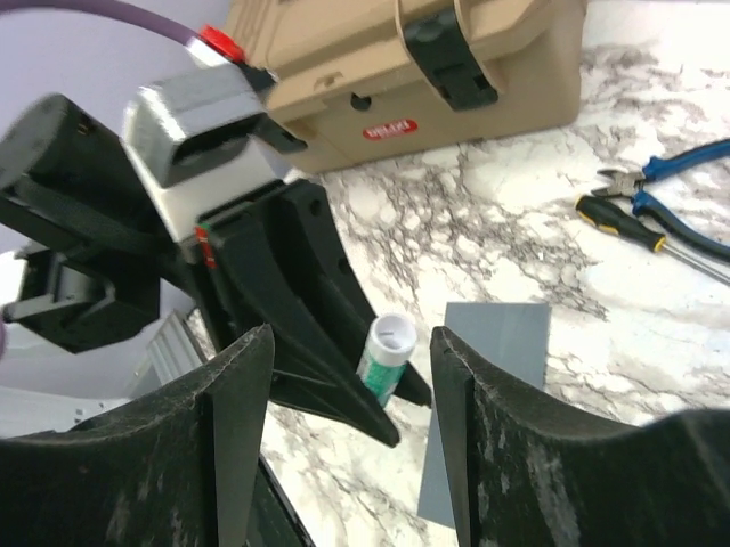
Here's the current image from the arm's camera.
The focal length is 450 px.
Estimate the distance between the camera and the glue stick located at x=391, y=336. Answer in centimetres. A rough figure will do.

about 19 cm

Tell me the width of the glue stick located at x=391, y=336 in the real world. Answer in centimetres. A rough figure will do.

about 2 cm

